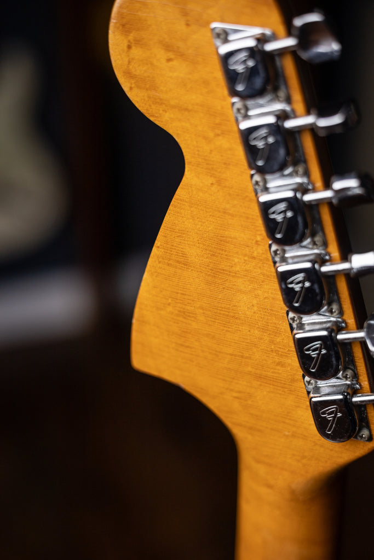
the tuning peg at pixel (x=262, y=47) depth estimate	25.6 centimeters
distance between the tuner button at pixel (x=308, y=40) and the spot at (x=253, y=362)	13.6 centimeters
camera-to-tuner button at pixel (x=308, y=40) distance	24.7 centimeters
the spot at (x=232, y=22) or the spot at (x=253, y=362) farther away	The spot at (x=253, y=362)
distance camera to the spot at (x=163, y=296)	33.8 centimeters
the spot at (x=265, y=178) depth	27.9 centimeters
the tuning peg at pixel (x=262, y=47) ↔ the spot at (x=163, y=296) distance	12.0 centimeters
